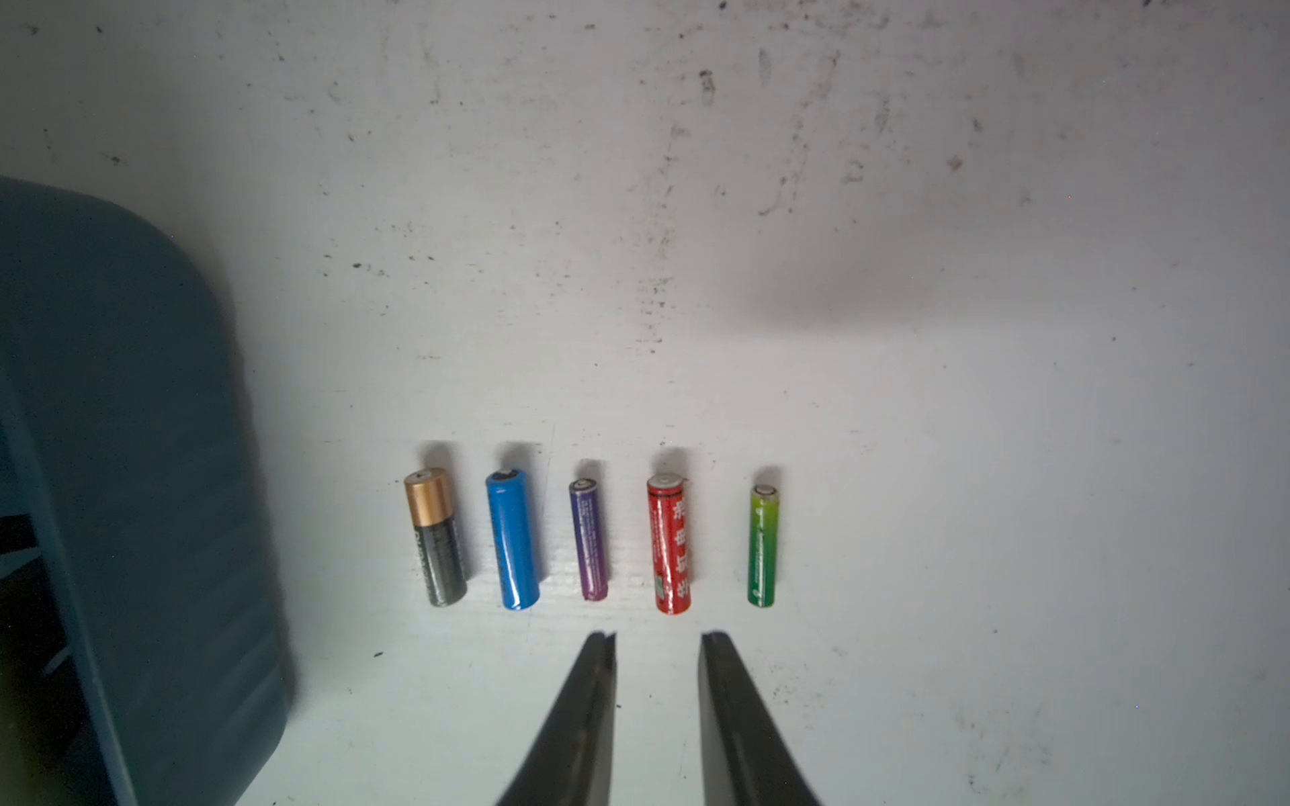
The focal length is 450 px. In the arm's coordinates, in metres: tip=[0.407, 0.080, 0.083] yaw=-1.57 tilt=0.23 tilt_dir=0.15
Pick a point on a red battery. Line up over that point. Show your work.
Red battery: at (665, 488)
Going straight down, the gripper lands at: (654, 512)
Gap right in the picture ≈ 0.004 m
Gap up in the picture ≈ 0.008 m
Picture right, in the arm's axes = (cos(yaw), sin(yaw)) = (cos(-1.57), sin(-1.57)) = (0.001, -1.000)
Picture up, in the arm's axes = (-sin(yaw), cos(yaw)) = (1.000, 0.001)
Move = gap right · picture right + gap up · picture up = 0.004 · (0.001, -1.000) + 0.008 · (1.000, 0.001) = (0.008, -0.004) m
Target = tip + move = (0.407, 0.080) + (0.008, -0.004) = (0.415, 0.076) m
Distance to move = √(0.008² + (-0.004)²) = 0.009 m
Lined up before moving (within 0.02 m)? 0.009 < 0.02, so yes
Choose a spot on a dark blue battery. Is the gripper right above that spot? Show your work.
Dark blue battery: at (508, 499)
Going straight down, the gripper lands at: (654, 512)
Gap right in the picture ≈ -0.052 m
Gap up in the picture ≈ 0.003 m
Picture right, in the arm's axes = (cos(yaw), sin(yaw)) = (cos(-1.57), sin(-1.57)) = (0.001, -1.000)
Picture up, in the arm's axes = (-sin(yaw), cos(yaw)) = (1.000, 0.001)
Move = gap right · picture right + gap up · picture up = -0.052 · (0.001, -1.000) + 0.003 · (1.000, 0.001) = (0.003, 0.052) m
Target = tip + move = (0.407, 0.080) + (0.003, 0.052) = (0.410, 0.132) m
Distance to move = √(0.003² + 0.052²) = 0.052 m
Lined up (within 0.02 m)? 0.052 ≥ 0.02, so no
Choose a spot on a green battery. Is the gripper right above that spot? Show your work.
Green battery: at (763, 524)
Going straight down, the gripper lands at: (654, 512)
Gap right in the picture ≈ 0.039 m
Gap up in the picture ≈ -0.006 m
Picture right, in the arm's axes = (cos(yaw), sin(yaw)) = (cos(-1.57), sin(-1.57)) = (0.001, -1.000)
Picture up, in the arm's axes = (-sin(yaw), cos(yaw)) = (1.000, 0.001)
Move = gap right · picture right + gap up · picture up = 0.039 · (0.001, -1.000) + (-0.006) · (1.000, 0.001) = (-0.006, -0.039) m
Target = tip + move = (0.407, 0.080) + (-0.006, -0.039) = (0.401, 0.041) m
Distance to move = √((-0.006)² + (-0.039)²) = 0.039 m
Lined up (within 0.02 m)? 0.039 ≥ 0.02, so no
